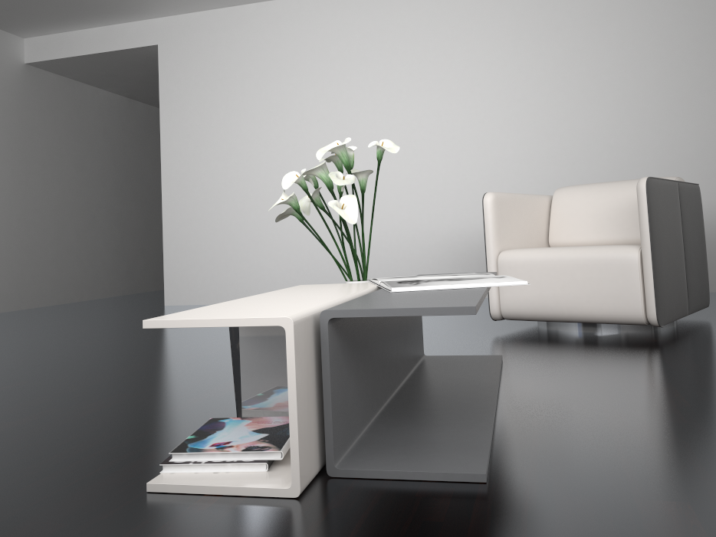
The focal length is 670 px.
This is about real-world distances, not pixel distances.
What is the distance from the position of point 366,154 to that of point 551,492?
4.25 m

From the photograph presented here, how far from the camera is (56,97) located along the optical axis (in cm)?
648

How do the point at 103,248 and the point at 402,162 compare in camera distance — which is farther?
the point at 103,248

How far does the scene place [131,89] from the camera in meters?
7.23

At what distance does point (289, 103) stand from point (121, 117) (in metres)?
3.02

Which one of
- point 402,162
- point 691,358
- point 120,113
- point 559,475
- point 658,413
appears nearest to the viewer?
point 559,475

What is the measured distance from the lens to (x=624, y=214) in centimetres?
336

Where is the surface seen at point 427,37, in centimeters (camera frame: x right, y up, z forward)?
(54, 179, 508)

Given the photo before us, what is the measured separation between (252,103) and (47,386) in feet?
11.7

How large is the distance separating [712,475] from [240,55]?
5025mm

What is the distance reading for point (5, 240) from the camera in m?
5.89

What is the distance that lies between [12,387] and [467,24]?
4.00m

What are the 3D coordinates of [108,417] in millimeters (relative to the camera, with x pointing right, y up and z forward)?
(-683, -403, 1898)

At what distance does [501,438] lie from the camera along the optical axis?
1.53m

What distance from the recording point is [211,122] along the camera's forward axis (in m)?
5.59

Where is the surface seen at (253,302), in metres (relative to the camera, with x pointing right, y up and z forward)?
(-0.24, -0.08, 1.59)

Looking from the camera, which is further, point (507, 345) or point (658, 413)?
point (507, 345)

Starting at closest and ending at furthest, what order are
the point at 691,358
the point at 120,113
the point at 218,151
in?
the point at 691,358, the point at 218,151, the point at 120,113

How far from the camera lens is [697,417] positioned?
5.32ft

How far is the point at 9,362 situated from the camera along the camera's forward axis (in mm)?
2975

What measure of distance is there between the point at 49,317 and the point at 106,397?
3.39 m

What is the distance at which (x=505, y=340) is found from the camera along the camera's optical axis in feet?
9.64

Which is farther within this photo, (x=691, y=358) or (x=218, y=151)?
(x=218, y=151)
